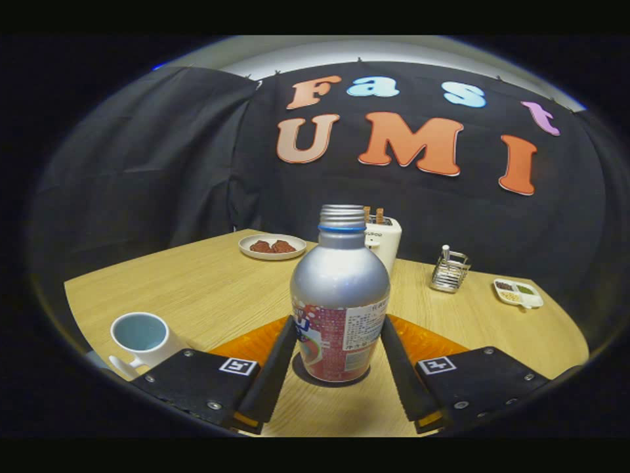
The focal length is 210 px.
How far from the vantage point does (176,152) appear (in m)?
0.819

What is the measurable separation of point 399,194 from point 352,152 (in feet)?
0.862

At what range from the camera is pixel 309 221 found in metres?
0.898

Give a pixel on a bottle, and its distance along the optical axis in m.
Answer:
(339, 308), 0.105 m

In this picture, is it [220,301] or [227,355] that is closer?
[227,355]

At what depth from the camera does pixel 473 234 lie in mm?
559

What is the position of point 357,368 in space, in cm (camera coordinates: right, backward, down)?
(3.0, -12.6, 11.4)

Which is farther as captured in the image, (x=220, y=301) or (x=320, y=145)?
(x=320, y=145)

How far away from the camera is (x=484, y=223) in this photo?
0.531 metres

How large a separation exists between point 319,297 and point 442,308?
371 millimetres

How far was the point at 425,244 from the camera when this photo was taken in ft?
2.157

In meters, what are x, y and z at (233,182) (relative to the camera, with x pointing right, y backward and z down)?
(-0.447, -1.063, -0.334)

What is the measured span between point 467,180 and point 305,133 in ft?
2.325

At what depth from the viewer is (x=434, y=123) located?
1.843ft

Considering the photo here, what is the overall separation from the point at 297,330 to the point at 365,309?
5.6 cm

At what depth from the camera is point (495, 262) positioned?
520mm

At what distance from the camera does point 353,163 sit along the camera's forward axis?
0.756 metres

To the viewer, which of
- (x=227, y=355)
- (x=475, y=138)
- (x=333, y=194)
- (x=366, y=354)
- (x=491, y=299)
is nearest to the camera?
(x=227, y=355)
